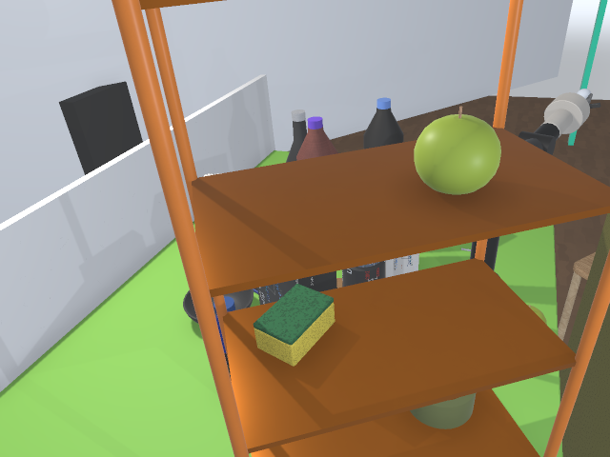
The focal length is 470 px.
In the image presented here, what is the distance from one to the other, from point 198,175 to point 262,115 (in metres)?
0.383

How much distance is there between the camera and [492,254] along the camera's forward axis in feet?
2.808

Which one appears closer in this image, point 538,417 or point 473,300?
point 473,300

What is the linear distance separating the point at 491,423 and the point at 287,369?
0.342 metres

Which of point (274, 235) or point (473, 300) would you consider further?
point (473, 300)

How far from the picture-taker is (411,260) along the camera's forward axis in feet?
3.019

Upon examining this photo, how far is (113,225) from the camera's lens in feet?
3.255

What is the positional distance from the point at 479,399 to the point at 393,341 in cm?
25.3

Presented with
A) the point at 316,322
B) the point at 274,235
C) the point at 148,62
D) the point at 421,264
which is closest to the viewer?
the point at 148,62

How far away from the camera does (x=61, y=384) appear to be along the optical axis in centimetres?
81.1

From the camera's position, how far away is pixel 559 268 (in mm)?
2417

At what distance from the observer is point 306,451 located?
66.0 cm

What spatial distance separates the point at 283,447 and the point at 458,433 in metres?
0.249

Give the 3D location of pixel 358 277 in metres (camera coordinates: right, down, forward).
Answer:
(0.096, 0.087, 0.838)

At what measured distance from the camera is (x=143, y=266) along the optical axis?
109.4 cm

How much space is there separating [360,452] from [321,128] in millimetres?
586

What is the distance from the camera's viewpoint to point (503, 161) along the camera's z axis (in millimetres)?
494

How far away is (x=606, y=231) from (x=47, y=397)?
4.546 feet

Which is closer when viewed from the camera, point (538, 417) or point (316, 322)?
point (316, 322)

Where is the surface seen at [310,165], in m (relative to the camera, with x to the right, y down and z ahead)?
(0.006, -0.071, 0.524)

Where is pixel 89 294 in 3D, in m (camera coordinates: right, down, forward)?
(-0.440, 0.135, 0.957)

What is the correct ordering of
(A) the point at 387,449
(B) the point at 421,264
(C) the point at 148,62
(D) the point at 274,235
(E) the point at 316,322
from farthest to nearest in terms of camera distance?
(B) the point at 421,264 → (A) the point at 387,449 → (E) the point at 316,322 → (D) the point at 274,235 → (C) the point at 148,62

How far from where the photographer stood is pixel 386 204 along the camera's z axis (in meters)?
0.437
